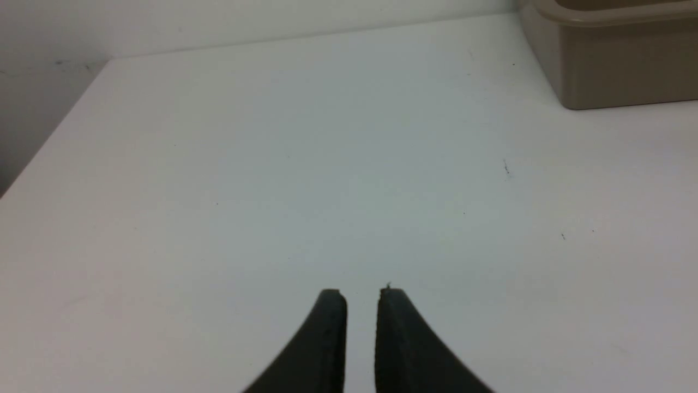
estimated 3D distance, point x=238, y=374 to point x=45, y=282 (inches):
6.1
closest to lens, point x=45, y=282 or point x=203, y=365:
point x=203, y=365
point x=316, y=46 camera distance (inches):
21.3
